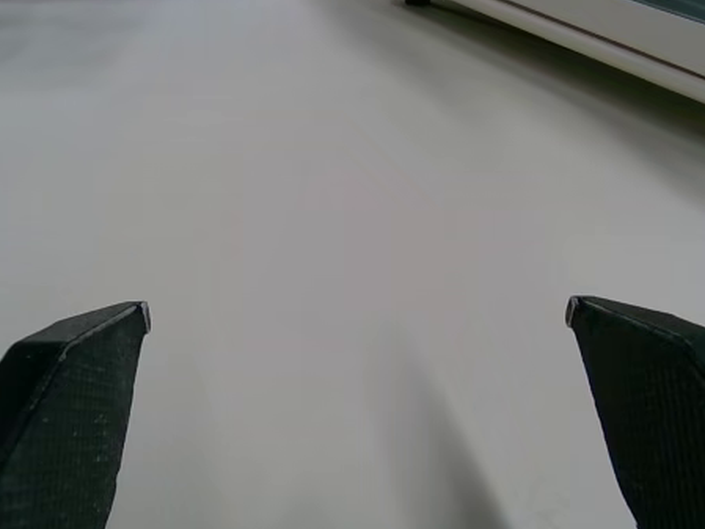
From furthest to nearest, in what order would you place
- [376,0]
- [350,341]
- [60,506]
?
[376,0] → [350,341] → [60,506]

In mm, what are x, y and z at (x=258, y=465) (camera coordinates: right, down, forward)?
(-19, 41, 124)

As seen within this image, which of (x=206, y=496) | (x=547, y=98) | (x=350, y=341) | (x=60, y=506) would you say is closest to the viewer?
(x=60, y=506)

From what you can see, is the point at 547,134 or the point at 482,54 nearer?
the point at 547,134

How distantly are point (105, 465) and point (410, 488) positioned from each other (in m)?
0.064

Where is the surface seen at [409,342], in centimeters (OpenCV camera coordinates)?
(1.4, 2.0, 15.6)

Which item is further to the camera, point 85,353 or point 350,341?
point 350,341

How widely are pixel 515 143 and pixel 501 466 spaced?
6.32 inches

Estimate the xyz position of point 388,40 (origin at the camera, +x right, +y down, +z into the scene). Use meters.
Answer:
(0.020, -0.125, 0.351)

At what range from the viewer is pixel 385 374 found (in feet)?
0.483

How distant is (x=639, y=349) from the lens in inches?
3.27

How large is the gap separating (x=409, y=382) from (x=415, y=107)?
6.52 inches

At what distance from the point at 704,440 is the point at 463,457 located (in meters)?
0.066

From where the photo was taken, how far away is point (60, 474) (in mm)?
68

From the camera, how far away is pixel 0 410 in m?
0.064

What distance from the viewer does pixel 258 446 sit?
128mm

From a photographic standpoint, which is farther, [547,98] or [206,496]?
[547,98]

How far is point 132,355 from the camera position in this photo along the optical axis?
3.74 inches

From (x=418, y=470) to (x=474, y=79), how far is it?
0.231 m

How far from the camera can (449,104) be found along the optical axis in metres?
0.284

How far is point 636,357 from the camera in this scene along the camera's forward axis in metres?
0.084

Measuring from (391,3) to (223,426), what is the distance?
0.345m

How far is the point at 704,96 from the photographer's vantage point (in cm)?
25.4
